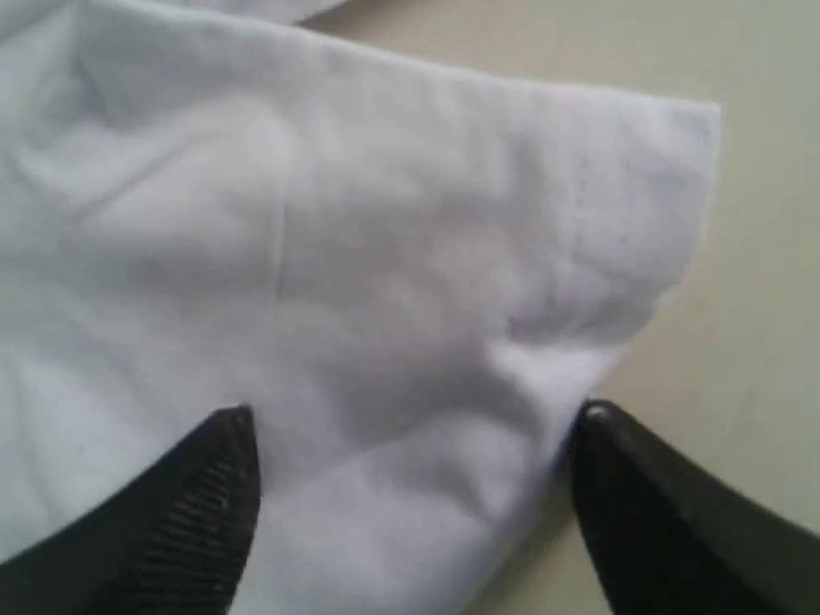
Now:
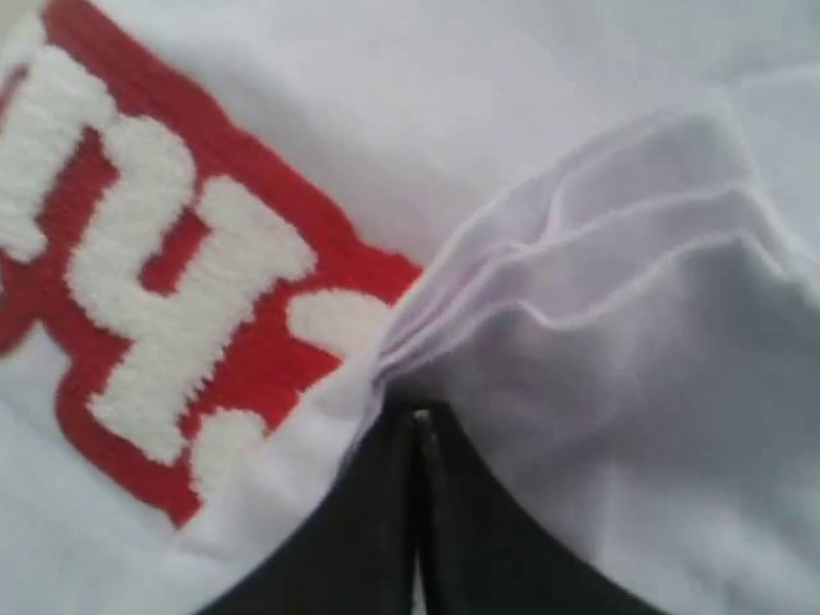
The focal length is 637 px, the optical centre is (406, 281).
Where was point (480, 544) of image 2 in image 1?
on the gripper
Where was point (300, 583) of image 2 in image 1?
on the gripper
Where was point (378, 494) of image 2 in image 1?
on the gripper
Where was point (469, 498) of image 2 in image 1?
on the gripper
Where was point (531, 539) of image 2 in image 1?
on the gripper
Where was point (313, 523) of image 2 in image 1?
on the gripper
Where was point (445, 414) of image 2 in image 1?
on the gripper
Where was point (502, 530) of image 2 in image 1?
on the gripper
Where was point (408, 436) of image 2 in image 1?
on the gripper
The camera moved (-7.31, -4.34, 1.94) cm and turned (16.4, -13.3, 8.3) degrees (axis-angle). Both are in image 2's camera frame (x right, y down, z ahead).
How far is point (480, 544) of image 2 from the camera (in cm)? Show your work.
Match in image 1: it moves with the camera, so can't triangulate
Depth by eye ≈ 7.2 cm
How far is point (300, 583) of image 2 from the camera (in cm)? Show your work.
Match in image 1: it moves with the camera, so can't triangulate
Depth by eye ≈ 6.4 cm
